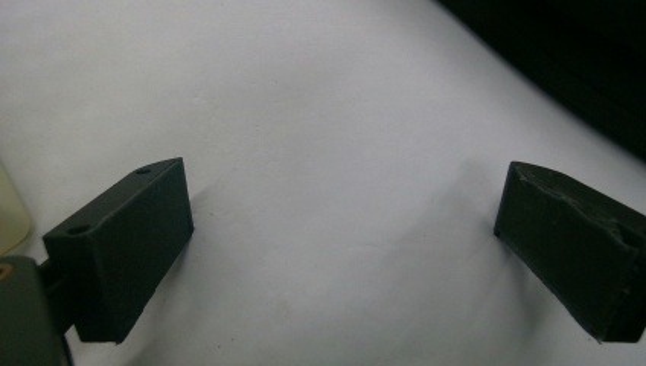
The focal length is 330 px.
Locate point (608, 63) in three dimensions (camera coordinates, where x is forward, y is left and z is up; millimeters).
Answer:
(117, -102, 43)

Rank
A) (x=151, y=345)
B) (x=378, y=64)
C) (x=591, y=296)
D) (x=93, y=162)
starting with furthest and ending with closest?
(x=378, y=64) > (x=93, y=162) > (x=151, y=345) > (x=591, y=296)

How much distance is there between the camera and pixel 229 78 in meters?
0.12

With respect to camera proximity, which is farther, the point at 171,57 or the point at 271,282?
the point at 171,57

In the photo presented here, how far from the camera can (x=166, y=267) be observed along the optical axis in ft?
0.25

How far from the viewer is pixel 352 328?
0.285 feet

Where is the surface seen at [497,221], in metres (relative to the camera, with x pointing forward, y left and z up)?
(0.096, -0.051, -0.011)

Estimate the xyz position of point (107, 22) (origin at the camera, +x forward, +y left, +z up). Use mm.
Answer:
(129, 85, 63)

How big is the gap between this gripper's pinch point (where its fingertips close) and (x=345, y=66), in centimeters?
4.7

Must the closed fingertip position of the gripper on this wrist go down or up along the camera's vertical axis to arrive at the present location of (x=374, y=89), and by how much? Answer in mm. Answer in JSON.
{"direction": "up", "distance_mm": 36}

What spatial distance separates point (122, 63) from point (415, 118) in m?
0.11

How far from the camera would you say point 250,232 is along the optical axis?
97 millimetres

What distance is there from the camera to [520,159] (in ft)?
0.36

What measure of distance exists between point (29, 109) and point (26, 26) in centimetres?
4.0

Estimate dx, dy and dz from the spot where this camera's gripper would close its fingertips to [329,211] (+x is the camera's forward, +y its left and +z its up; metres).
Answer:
(-0.011, 0.008, -0.006)

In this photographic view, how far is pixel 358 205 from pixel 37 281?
0.247 ft

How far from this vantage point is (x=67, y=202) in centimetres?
9.8

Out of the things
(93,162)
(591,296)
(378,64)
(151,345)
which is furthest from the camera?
(378,64)

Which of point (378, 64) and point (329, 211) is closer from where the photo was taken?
point (329, 211)

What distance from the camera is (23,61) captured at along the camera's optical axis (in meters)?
0.12

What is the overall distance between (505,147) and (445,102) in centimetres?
2.5

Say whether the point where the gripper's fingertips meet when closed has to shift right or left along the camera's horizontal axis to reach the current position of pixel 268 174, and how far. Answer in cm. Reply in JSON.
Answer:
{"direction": "left", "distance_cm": 2.7}

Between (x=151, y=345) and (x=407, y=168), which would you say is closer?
(x=151, y=345)

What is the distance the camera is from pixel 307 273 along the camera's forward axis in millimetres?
92

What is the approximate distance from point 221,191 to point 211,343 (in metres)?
0.04

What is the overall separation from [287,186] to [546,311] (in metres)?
0.08

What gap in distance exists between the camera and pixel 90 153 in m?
0.10
